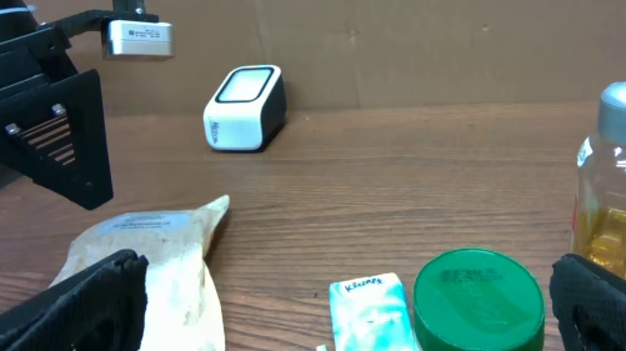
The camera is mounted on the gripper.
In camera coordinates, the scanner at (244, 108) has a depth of 54.6 cm.
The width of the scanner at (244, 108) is 11.7 cm.
